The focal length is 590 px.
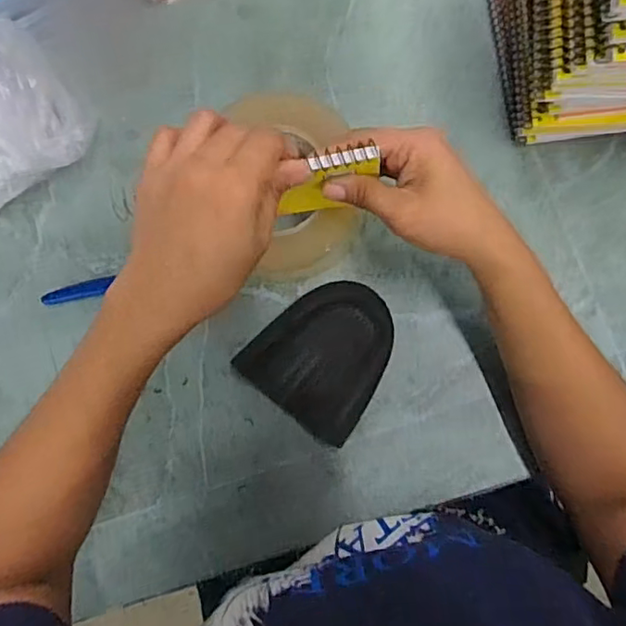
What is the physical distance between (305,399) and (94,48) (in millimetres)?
331

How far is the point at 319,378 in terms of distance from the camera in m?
0.438

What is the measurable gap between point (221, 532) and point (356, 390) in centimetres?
15.5

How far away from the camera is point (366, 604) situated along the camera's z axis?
1.092 feet

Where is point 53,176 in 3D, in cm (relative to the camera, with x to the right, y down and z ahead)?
(-21.6, -11.3, 48.6)

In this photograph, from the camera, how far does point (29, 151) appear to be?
1.361 ft

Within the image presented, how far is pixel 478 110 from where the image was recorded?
1.476 feet

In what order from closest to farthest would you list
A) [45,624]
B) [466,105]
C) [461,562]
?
[45,624] → [461,562] → [466,105]

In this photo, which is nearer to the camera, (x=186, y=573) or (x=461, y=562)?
(x=461, y=562)

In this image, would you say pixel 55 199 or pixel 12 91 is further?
pixel 55 199

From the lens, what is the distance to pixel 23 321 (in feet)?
1.576

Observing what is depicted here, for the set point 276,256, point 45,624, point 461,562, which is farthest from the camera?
point 276,256

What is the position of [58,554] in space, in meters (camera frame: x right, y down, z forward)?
(-0.150, 0.143, 0.346)

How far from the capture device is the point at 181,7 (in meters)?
0.488

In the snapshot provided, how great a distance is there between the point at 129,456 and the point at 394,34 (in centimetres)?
39.8

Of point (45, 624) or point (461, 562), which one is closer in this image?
point (45, 624)

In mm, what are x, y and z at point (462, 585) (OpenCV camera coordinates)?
(86, 158, 338)

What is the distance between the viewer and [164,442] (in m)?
0.464

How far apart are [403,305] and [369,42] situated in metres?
0.214

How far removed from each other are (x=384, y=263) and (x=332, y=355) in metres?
0.083

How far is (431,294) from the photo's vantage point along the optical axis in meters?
0.446

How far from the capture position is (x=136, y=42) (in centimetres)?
48.5

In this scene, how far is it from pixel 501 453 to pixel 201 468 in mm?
230
